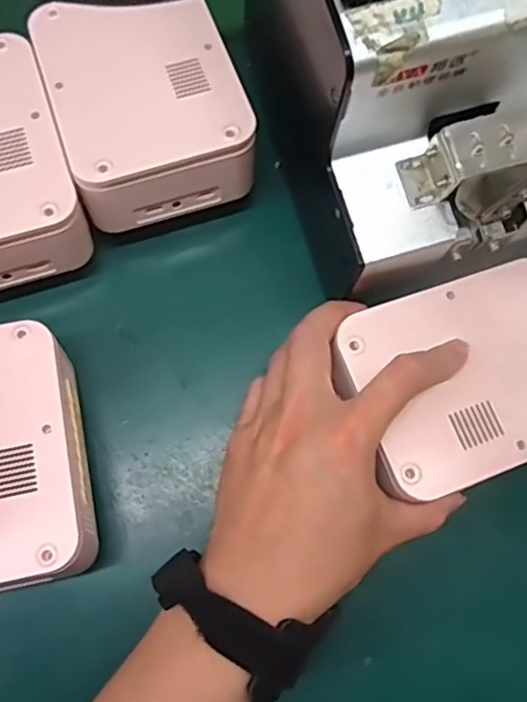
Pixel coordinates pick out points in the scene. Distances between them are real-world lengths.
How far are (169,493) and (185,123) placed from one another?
0.197 meters

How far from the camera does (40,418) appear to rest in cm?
30.1

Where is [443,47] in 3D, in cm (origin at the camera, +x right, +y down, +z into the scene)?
(7.0, -11.7, 25.8)

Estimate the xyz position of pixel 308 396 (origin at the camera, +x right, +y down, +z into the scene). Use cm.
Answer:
(2.0, 2.1, 28.6)

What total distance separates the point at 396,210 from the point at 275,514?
0.504 feet

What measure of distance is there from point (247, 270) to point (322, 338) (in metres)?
0.094

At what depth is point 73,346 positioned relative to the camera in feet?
1.190

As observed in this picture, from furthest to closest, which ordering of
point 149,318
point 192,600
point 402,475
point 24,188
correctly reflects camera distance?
1. point 149,318
2. point 24,188
3. point 402,475
4. point 192,600

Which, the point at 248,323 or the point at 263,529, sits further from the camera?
the point at 248,323

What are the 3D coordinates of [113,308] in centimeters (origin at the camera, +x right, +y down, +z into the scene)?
(-8.8, -2.4, 37.1)

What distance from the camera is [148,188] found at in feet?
1.114

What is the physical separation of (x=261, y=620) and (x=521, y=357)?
0.186 meters

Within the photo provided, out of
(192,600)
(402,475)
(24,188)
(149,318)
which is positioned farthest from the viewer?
(149,318)

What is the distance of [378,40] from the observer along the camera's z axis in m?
0.250

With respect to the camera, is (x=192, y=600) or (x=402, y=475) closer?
(x=192, y=600)

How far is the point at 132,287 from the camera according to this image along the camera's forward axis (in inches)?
14.81

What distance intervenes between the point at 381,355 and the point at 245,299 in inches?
3.99

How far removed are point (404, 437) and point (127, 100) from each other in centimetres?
22.5

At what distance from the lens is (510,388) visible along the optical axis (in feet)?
1.044

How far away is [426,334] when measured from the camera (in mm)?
320

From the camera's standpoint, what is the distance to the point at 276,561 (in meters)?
0.260

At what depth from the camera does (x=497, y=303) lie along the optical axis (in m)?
0.332

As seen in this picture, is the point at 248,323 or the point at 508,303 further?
the point at 248,323
